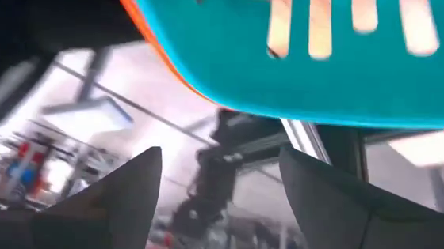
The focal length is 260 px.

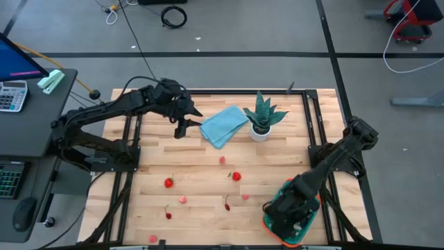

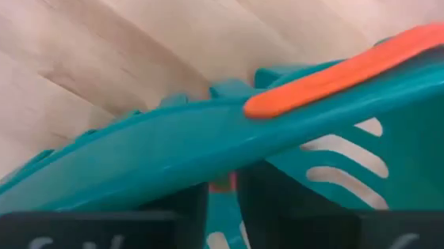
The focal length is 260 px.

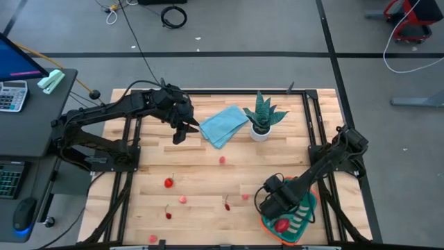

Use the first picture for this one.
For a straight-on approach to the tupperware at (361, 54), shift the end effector 9 centimeters to the right and 3 centimeters up.
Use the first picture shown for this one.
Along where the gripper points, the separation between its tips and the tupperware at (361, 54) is 6 centimeters.
